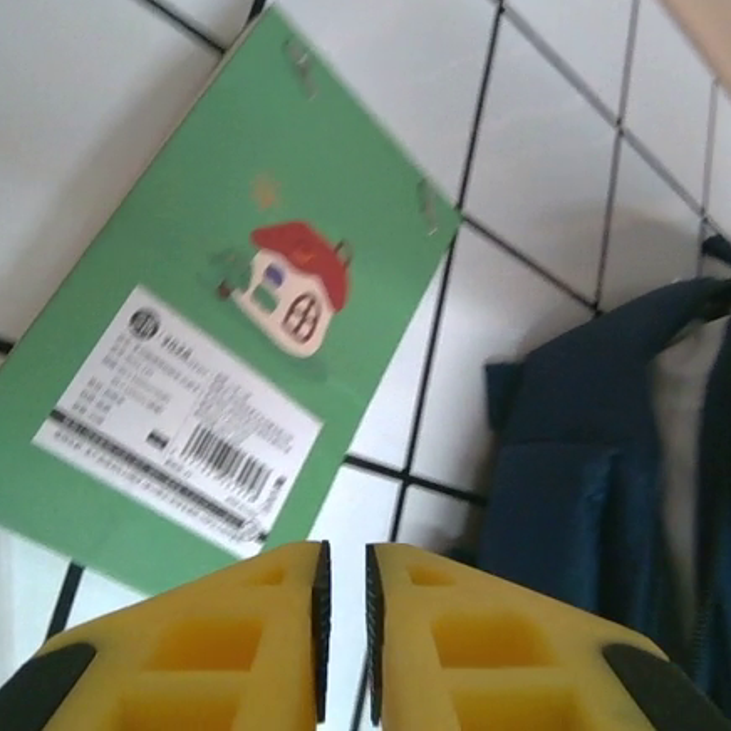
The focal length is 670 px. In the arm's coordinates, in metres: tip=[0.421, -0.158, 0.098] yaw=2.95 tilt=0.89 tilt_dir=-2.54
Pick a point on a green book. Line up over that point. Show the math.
Green book: pixel (161, 433)
Spot straight below the gripper: (130, 513)
Error right in the picture ≈ 0.006 m
Error up in the picture ≈ 0.018 m
Picture right, in the arm's axes = (cos(yaw), sin(yaw)) = (cos(2.95), sin(2.95)) = (-0.982, 0.190)
Picture up, in the arm's axes = (-sin(yaw), cos(yaw)) = (-0.190, -0.982)
Move = error right * picture right + error up * picture up = 0.006 * (-0.982, 0.190) + 0.018 * (-0.190, -0.982) = (-0.009, -0.017) m
Goal = tip + move = (0.421, -0.158) + (-0.009, -0.017) = (0.412, -0.175) m
Distance to move = sqrt((-0.009)^2 + (-0.017)^2) = 0.019 m
Lined up before the move (within 0.02 m)? 0.019 < 0.02, so yes
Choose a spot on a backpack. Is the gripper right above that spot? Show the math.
Backpack: pixel (686, 471)
Spot straight below the gripper: (130, 513)
Error right in the picture ≈ 0.165 m
Error up in the picture ≈ 0.005 m
Picture right, in the arm's axes = (cos(yaw), sin(yaw)) = (cos(2.95), sin(2.95)) = (-0.982, 0.190)
Picture up, in the arm's axes = (-sin(yaw), cos(yaw)) = (-0.190, -0.982)
Move = error right * picture right + error up * picture up = 0.165 * (-0.982, 0.190) + 0.005 * (-0.190, -0.982) = (-0.163, 0.026) m
Goal = tip + move = (0.421, -0.158) + (-0.163, 0.026) = (0.258, -0.132) m
Distance to move = sqrt((-0.163)^2 + 0.026^2) = 0.165 m
Lined up (within 0.02 m)? 0.165 >= 0.02, so no
